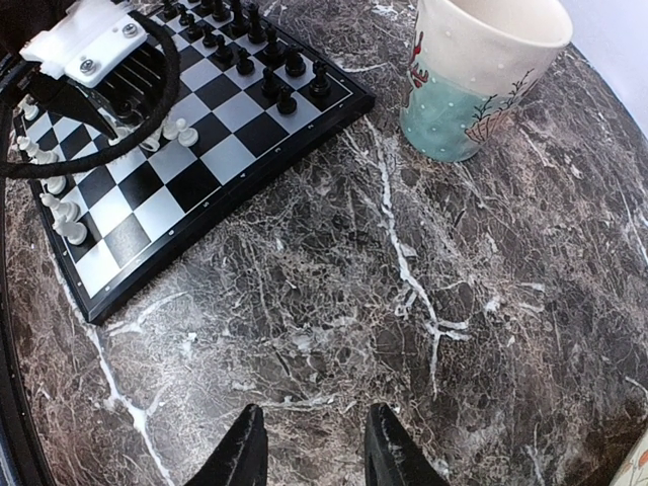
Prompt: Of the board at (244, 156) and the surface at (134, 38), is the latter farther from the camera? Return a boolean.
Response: false

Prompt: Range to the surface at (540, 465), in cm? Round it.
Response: Looks like 19 cm.

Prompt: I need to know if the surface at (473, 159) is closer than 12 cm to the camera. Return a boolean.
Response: false

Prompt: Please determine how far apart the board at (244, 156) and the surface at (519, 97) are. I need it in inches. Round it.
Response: I get 8 in.

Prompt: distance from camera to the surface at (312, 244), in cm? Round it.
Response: Somewhere near 24 cm.

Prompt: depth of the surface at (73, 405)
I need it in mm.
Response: Close to 205 mm.

